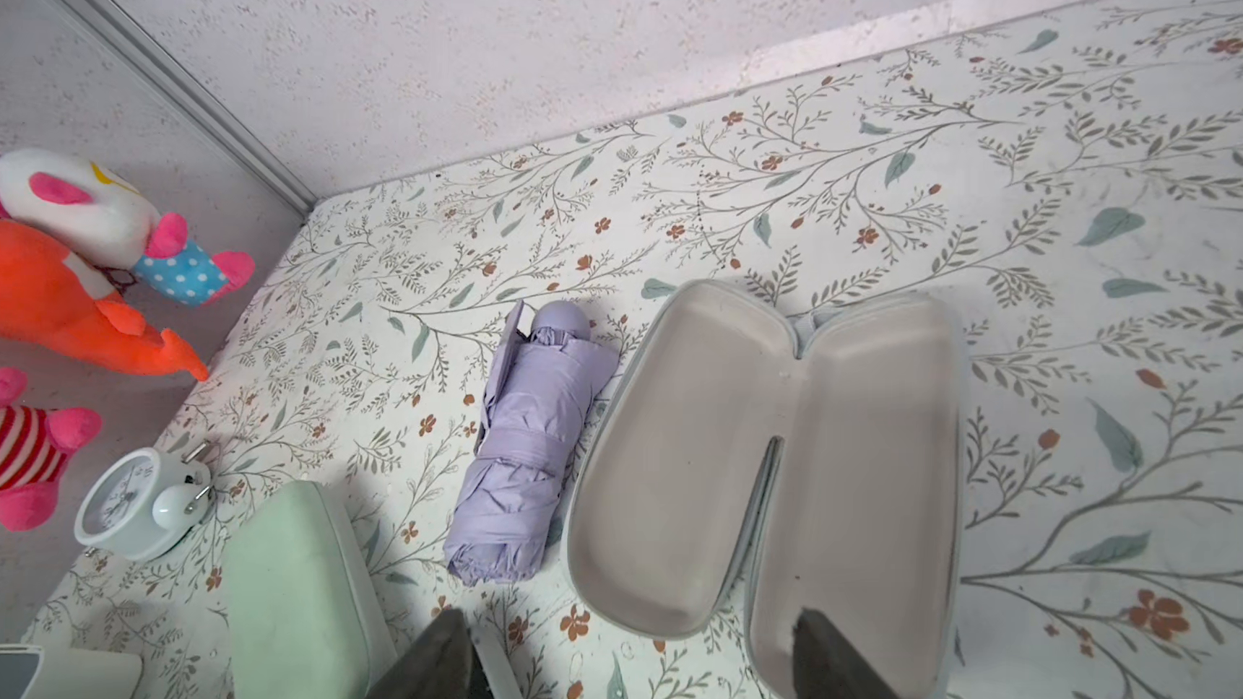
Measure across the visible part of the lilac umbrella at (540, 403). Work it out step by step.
Real size: about 17.1 cm
Edges: (481, 580), (574, 305)
Apparent size = sqrt((574 - 481)^2 + (580 - 305)^2) = 290 px
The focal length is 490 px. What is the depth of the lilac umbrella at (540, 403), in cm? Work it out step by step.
Distance from the camera = focal length * real size / apparent size = 490 * 17.1 / 290 = 28.9 cm
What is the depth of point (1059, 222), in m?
0.273
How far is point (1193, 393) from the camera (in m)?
0.211
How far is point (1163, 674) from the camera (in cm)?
17.4
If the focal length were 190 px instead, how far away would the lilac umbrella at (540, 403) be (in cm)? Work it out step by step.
Distance from the camera = focal length * real size / apparent size = 190 * 17.1 / 290 = 11.2 cm
